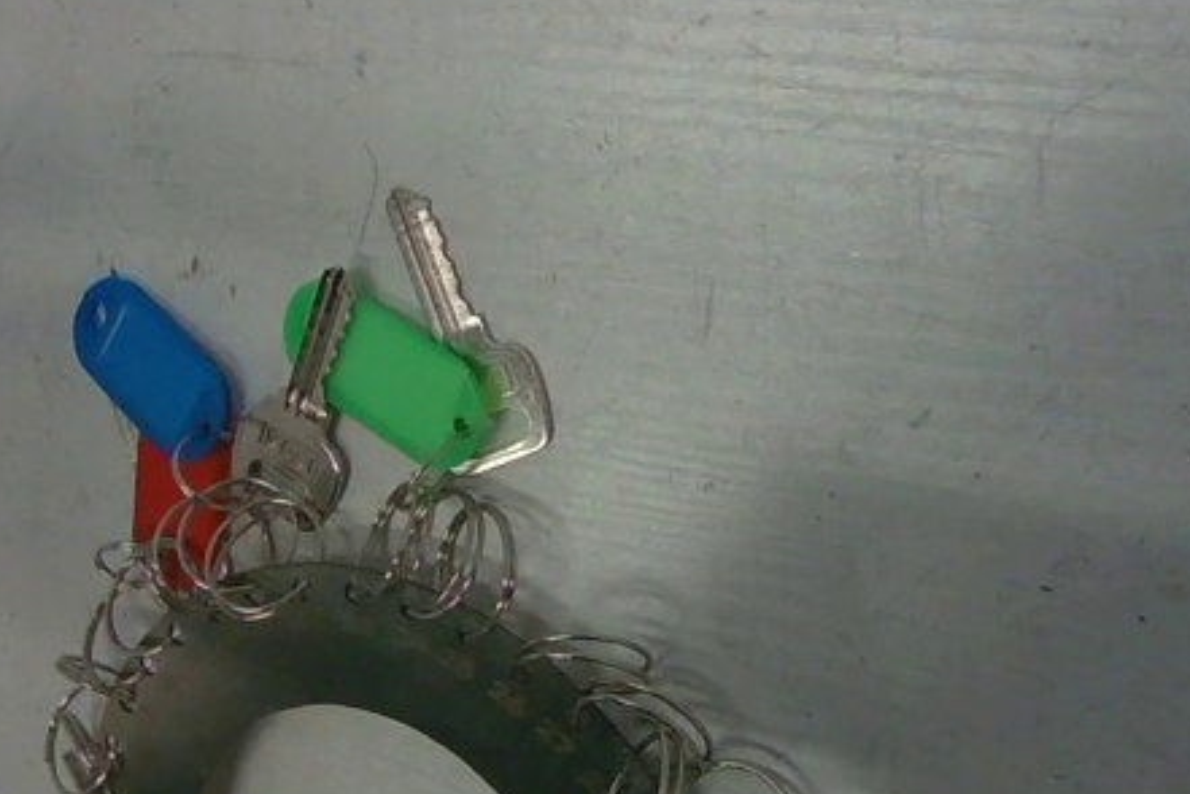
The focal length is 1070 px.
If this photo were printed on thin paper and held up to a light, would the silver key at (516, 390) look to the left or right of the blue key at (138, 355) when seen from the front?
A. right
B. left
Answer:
A
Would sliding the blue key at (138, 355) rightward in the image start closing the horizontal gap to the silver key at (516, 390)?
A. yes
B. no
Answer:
A
